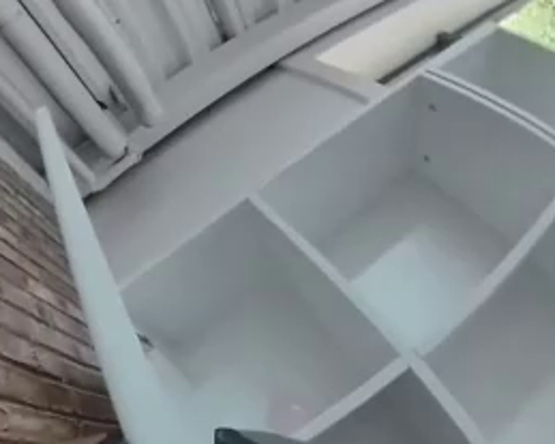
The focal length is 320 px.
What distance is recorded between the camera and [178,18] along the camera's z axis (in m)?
1.18

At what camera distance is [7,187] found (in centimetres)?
62.5

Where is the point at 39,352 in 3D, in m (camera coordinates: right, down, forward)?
(-0.348, 0.191, 0.364)

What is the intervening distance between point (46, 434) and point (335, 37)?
5.447 feet

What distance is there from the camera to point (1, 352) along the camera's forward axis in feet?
0.94

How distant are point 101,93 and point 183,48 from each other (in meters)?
0.39

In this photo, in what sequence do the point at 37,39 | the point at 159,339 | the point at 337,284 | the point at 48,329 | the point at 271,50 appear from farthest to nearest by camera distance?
the point at 271,50 → the point at 37,39 → the point at 159,339 → the point at 48,329 → the point at 337,284

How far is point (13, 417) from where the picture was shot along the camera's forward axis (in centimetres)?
23.8

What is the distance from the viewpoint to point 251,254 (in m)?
0.57

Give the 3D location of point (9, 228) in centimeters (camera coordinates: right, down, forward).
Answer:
(-54.0, -0.8, 51.4)

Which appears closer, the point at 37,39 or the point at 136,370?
the point at 136,370

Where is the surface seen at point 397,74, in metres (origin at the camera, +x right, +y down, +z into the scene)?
(0.647, -0.770, 1.719)

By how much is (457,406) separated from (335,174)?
1.360 feet

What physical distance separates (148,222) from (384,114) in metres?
0.76

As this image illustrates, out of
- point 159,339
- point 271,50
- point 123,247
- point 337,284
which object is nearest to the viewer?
point 337,284

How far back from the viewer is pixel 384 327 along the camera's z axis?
13.63 inches

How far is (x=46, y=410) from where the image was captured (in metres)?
0.30

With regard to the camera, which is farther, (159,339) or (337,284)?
(159,339)

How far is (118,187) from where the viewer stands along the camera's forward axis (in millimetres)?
1155

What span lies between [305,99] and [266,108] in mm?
143

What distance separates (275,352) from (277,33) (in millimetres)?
1264

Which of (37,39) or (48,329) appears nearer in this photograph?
(48,329)

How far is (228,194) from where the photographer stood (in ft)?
3.32
